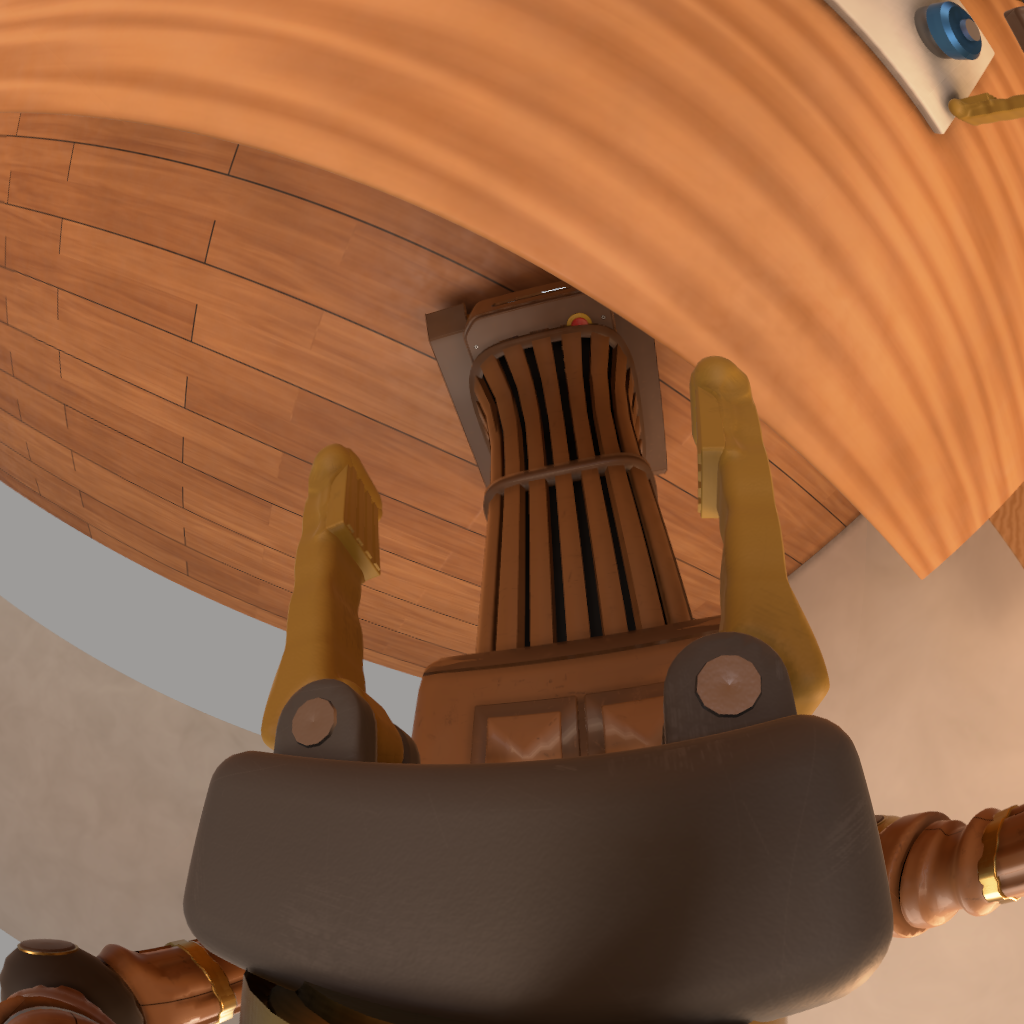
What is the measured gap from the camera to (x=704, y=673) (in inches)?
2.14

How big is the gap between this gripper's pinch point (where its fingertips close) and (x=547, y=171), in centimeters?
18.8

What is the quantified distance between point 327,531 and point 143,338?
1.434 m

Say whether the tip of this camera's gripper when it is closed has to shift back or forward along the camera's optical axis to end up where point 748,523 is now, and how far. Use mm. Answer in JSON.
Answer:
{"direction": "back", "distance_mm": 60}

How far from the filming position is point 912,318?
236 millimetres

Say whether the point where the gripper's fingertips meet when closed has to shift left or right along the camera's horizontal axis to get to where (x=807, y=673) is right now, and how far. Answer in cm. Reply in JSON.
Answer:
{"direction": "right", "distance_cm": 3.9}

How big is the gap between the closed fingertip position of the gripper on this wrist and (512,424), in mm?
633

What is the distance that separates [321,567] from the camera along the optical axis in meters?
0.099

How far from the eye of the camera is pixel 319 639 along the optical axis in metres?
0.082

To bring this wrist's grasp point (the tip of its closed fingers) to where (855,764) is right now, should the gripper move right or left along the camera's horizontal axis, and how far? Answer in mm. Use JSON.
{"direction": "right", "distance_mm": 32}

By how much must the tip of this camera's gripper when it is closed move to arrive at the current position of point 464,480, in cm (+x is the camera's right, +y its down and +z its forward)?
(-14.1, -6.8, 116.9)

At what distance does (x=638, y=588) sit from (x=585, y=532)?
0.426 feet

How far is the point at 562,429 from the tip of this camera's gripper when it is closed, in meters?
0.588

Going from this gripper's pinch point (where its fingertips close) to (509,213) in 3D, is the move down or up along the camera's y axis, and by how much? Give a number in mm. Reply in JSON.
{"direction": "up", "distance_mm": 152}

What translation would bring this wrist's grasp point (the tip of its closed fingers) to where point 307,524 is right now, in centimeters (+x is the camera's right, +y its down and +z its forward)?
(-5.9, 2.7, -1.9)

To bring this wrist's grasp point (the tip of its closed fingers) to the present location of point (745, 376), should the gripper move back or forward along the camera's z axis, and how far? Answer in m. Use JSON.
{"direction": "back", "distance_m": 0.028}

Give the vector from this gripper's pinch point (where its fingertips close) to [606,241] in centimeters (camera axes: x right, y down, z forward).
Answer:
(5.4, -14.0, 10.2)

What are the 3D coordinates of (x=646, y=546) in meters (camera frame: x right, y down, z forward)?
(0.164, 0.042, 0.534)

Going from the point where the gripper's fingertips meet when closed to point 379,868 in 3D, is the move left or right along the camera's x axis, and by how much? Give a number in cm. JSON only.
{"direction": "left", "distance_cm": 1.7}

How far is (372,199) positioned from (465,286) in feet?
0.972
